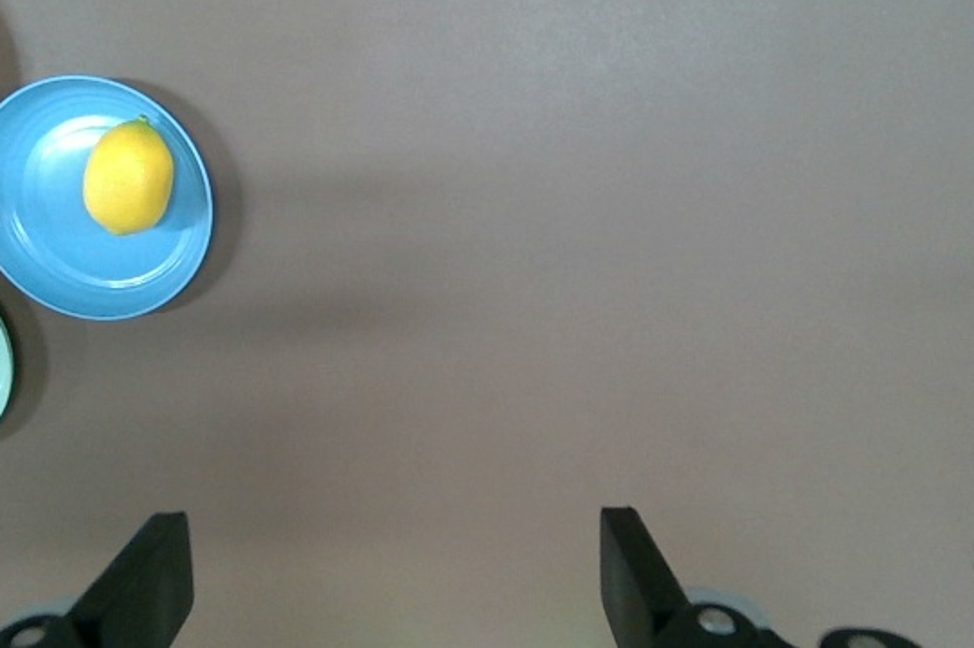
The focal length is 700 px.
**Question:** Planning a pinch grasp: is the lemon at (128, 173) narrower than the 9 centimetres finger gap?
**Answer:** Yep

